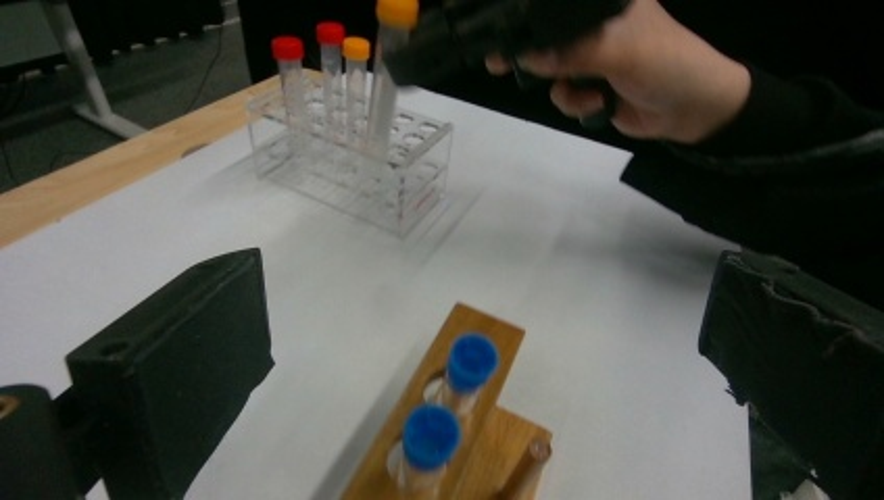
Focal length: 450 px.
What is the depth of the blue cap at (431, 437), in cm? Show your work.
Physical span ≈ 1.7 cm
Edge pixels: (431, 405), (431, 469)
Span in pixels = 469 - 405 = 64 px
Distance from the camera = focal length * physical span / span in pixels = 450 * 1.7 / 64 = 12.0 cm
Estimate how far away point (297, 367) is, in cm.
27.7
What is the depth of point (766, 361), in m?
0.07
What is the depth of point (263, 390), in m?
0.26
